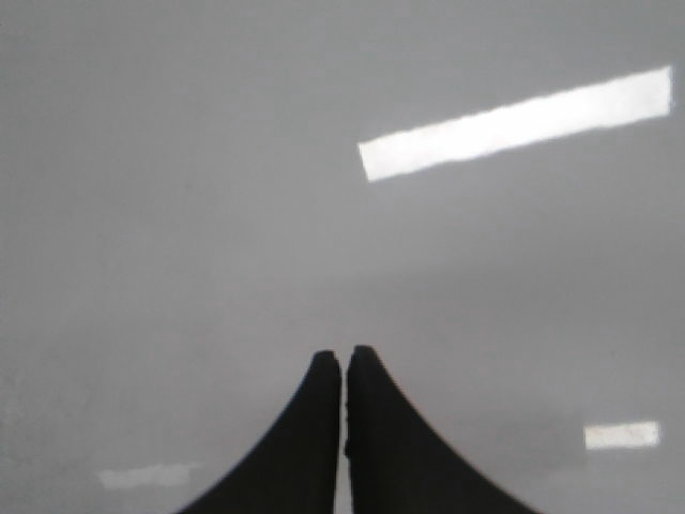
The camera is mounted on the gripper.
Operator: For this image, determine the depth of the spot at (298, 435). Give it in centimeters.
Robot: 7.9
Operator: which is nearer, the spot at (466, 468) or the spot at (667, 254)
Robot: spot at (466, 468)
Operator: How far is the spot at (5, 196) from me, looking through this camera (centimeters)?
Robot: 33.8
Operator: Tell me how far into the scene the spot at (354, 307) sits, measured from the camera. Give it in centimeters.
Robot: 27.2
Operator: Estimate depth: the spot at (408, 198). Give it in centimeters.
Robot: 27.2
